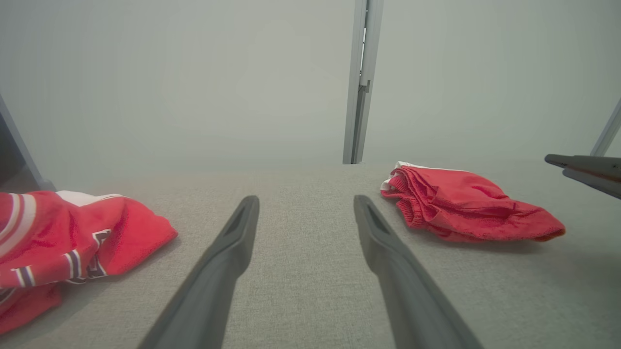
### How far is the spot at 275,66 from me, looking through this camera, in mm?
around 635 mm

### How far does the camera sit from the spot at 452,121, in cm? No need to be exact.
around 77 cm

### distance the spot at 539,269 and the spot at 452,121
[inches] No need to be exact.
around 26 in

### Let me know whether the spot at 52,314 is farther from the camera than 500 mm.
no

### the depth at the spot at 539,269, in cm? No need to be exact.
around 24 cm

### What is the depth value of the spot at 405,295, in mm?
around 62 mm

